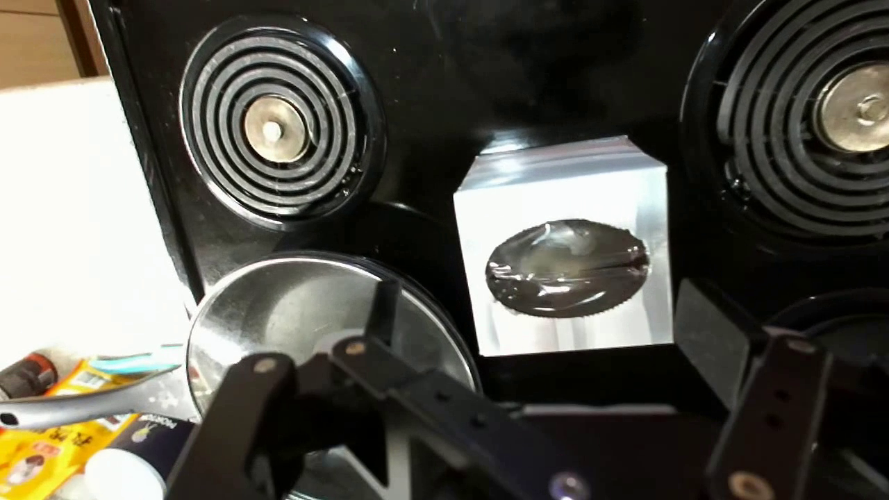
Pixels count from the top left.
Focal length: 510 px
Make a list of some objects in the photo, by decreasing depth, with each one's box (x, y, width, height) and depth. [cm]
yellow food packet: [0, 362, 136, 138]; 54.1 cm
silver frying pan: [0, 252, 477, 176]; 47.4 cm
coil stove burner: [180, 17, 205, 213]; 42.7 cm
coil stove burner: [686, 0, 203, 244]; 36.3 cm
white tissue box: [454, 138, 218, 218]; 30.2 cm

